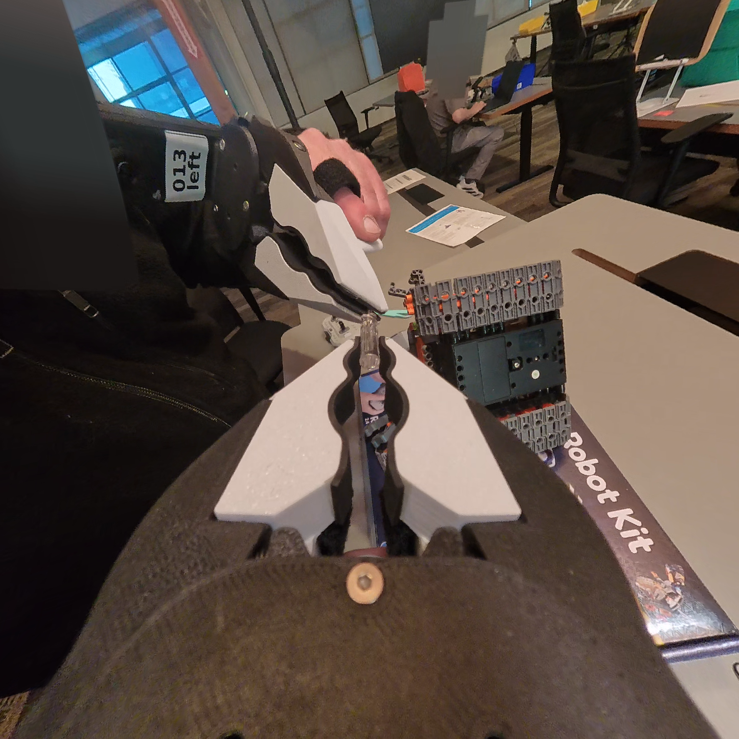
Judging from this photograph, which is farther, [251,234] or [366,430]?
[366,430]

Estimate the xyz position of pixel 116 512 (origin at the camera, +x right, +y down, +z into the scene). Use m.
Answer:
(-0.195, 0.110, 0.239)

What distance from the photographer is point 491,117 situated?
256.1cm

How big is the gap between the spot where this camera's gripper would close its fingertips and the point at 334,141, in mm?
157

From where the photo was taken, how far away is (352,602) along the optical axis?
0.047 meters

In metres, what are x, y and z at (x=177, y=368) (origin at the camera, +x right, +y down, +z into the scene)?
(-0.185, -0.001, 0.299)

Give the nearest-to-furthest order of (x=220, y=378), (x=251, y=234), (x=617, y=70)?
(x=251, y=234) < (x=220, y=378) < (x=617, y=70)

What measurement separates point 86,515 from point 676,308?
0.678 m

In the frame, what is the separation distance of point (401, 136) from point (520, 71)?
3.359ft

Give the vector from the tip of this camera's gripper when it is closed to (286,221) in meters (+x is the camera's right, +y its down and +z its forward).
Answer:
(-0.048, -0.069, 0.024)

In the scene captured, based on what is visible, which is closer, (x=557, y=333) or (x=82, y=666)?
(x=82, y=666)

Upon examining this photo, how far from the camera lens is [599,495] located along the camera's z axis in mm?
257

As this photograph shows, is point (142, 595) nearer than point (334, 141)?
Yes

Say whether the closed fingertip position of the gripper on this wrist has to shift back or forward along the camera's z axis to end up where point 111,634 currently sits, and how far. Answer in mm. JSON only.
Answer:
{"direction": "back", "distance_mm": 106}

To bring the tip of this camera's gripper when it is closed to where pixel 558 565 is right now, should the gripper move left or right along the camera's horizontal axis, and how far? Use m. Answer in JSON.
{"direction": "right", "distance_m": 0.033}

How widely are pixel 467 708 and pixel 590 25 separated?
244.28 inches

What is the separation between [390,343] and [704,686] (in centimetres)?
33.0

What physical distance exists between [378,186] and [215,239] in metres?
0.237

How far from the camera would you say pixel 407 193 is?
142.6cm

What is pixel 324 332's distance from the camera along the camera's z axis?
2.123 feet

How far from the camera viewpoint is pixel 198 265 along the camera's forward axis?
394 mm

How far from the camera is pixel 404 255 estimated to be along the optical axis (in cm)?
104.3

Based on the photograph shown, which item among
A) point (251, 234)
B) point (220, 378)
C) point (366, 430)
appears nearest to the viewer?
point (251, 234)

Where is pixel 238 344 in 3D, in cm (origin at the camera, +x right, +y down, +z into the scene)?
(-66.7, -12.9, 158.2)

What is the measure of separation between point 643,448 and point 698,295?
26.3cm

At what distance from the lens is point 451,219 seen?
1.111 meters

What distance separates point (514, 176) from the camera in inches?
123.60
